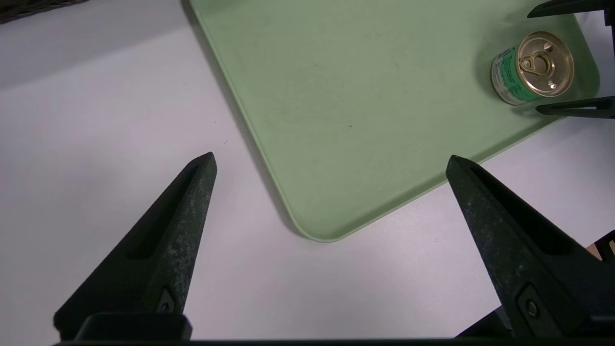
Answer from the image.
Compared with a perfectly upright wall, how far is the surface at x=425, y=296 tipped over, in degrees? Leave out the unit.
90
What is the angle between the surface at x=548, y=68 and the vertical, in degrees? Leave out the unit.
88
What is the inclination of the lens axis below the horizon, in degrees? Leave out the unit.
77
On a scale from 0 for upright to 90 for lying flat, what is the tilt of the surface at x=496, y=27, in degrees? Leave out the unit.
89
